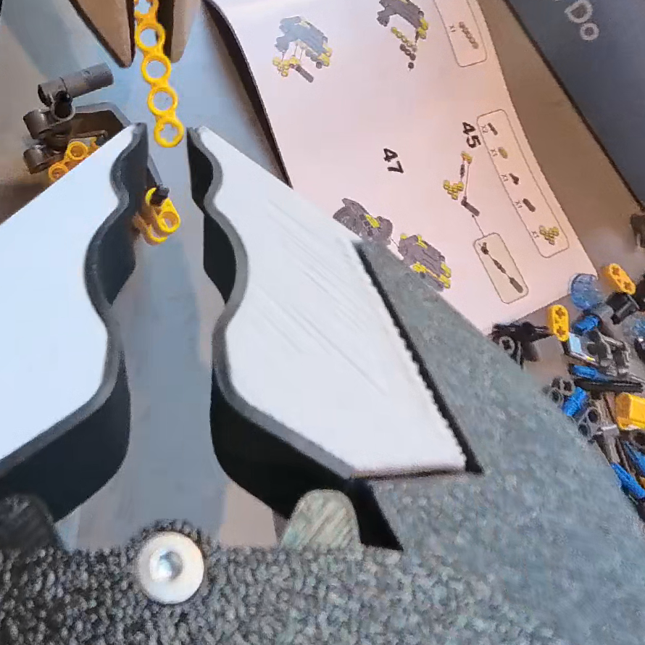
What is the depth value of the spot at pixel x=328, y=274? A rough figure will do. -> 9 centimetres.
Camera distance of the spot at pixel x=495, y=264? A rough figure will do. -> 28 centimetres.
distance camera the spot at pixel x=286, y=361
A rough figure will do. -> 8 centimetres.
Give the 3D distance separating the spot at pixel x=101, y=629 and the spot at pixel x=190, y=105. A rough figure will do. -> 21 centimetres.
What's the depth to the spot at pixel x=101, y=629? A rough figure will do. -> 5 centimetres.
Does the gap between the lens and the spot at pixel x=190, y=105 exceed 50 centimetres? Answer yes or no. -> No.
